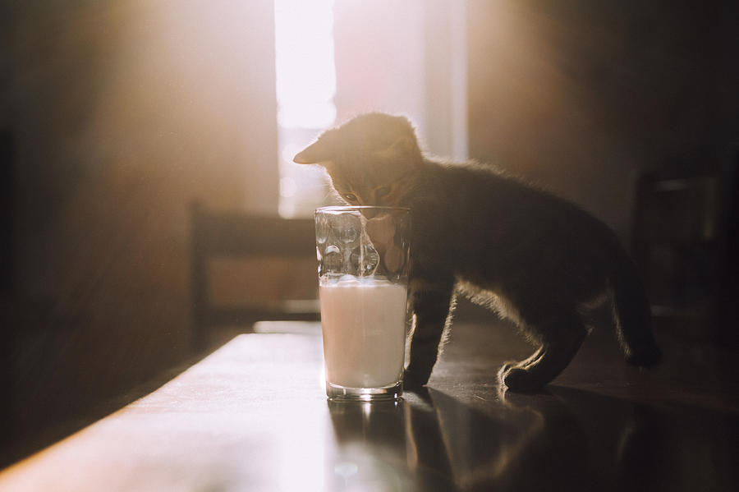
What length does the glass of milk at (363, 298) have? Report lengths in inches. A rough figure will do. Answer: 5 inches.
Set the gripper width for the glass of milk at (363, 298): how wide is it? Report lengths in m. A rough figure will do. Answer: 0.06 metres.
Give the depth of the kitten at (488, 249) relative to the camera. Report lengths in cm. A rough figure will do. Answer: 64 centimetres.
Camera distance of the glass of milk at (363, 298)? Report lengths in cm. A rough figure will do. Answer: 56 centimetres.
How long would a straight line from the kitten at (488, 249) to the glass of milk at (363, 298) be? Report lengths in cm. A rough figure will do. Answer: 13 centimetres.
